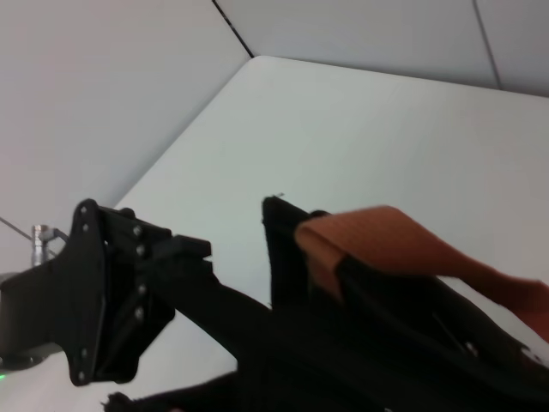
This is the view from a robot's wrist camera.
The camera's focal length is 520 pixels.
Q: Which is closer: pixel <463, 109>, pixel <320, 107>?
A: pixel <463, 109>
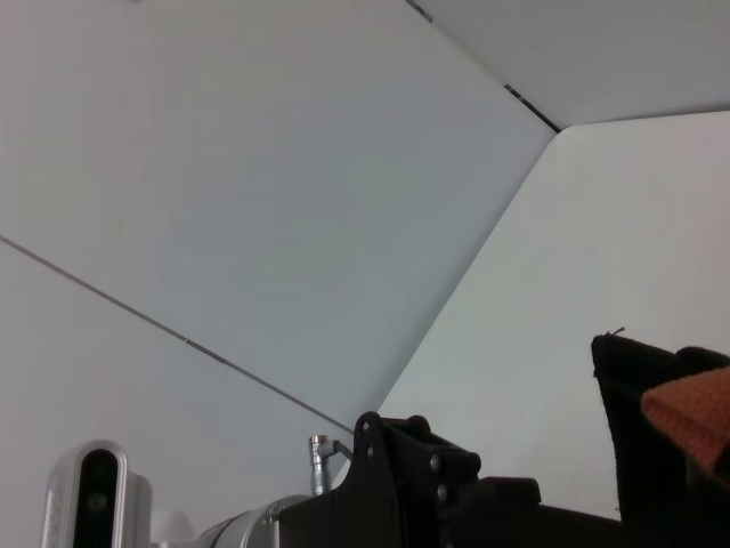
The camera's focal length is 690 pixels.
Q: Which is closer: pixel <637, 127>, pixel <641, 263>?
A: pixel <641, 263>
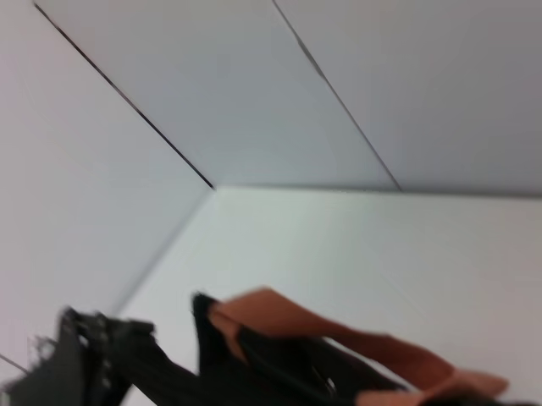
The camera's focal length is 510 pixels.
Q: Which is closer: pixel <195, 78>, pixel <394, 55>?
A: pixel <394, 55>
